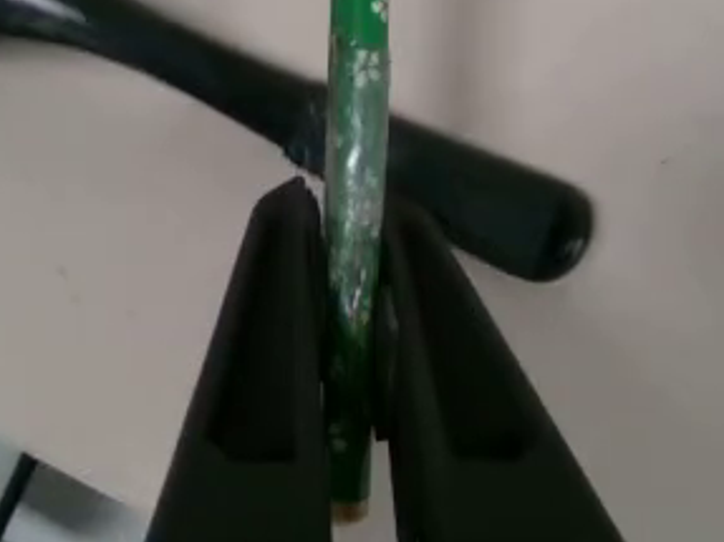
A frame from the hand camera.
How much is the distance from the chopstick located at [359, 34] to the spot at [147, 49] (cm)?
5.4 centimeters
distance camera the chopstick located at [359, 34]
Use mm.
100 millimeters
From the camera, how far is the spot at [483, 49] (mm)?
166 millimeters
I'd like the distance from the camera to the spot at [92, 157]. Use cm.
16.3 centimeters
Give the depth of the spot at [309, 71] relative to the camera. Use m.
0.164 meters
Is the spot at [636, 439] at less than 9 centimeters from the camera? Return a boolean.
false
